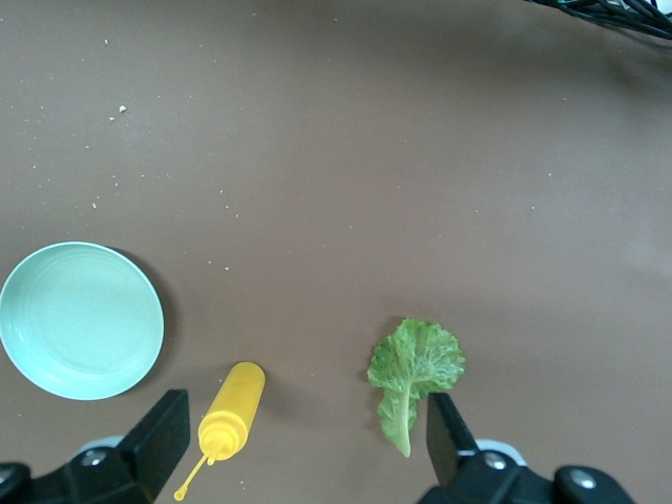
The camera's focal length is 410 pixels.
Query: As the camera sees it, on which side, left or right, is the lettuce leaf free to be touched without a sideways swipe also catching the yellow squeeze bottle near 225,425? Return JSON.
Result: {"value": "right"}
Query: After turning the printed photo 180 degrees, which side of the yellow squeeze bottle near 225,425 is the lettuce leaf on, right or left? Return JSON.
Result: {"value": "left"}
